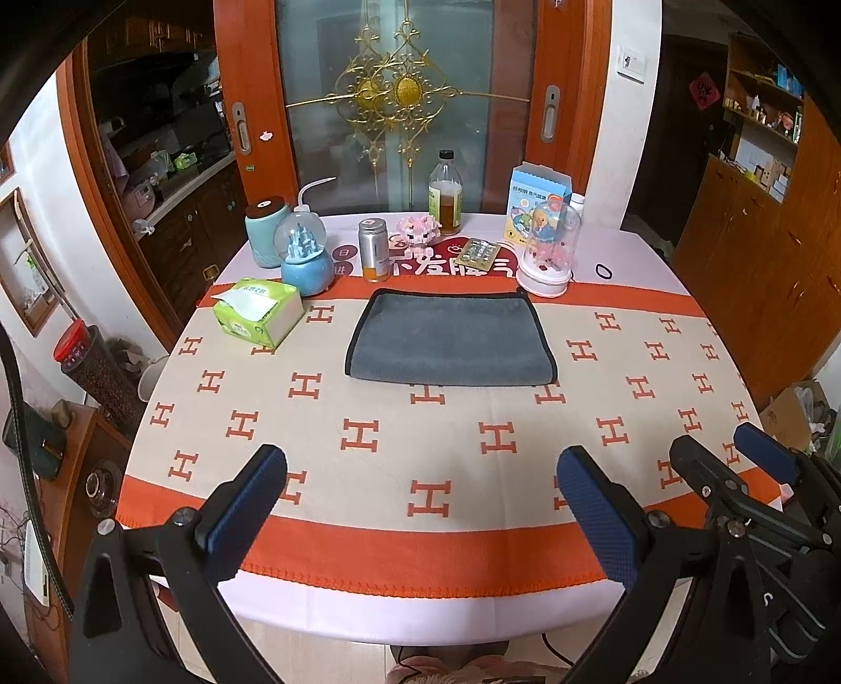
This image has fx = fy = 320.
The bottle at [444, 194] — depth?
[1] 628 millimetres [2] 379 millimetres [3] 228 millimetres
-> 1
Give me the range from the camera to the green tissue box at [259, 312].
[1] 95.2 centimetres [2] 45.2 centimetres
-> 2
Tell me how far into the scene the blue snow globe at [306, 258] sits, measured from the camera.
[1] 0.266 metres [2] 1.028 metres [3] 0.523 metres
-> 3
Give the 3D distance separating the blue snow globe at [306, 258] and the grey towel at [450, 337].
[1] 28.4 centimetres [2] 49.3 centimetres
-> 1
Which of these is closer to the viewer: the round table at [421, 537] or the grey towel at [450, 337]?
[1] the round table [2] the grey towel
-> 1
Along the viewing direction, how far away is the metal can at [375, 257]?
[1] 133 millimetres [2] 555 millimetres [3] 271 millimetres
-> 2
